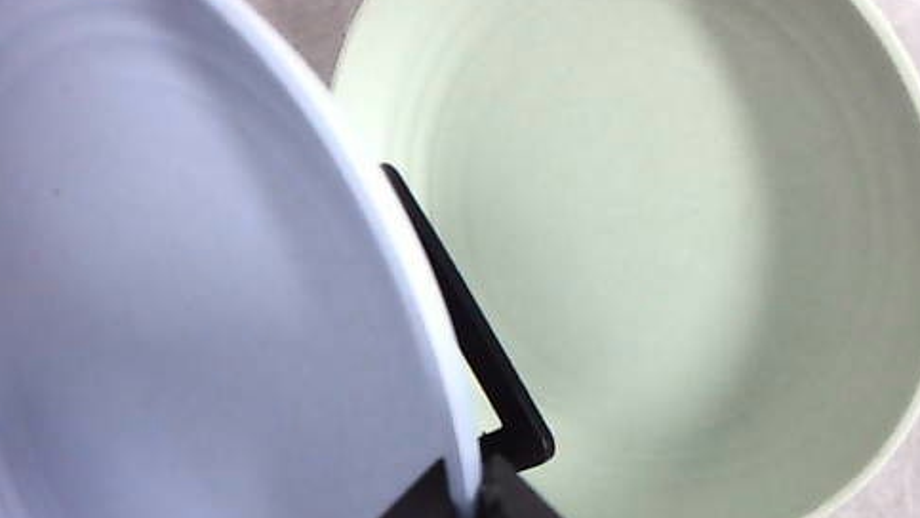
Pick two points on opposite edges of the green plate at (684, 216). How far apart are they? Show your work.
True span ~ 14.4 cm
Edge pixels: (475, 290), (913, 72)
Apparent span = sqrt((913 - 475)**2 + (290 - 72)**2) = 489 px
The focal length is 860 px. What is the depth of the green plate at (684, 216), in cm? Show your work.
Depth = focal length * true span / apparent span = 860 * 14.4 / 489 = 25.3 cm
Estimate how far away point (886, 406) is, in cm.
21.4
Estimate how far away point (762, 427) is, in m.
0.25
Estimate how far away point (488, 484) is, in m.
0.12
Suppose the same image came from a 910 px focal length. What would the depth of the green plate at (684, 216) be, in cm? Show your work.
Depth = focal length * true span / apparent span = 910 * 14.4 / 489 = 26.8 cm
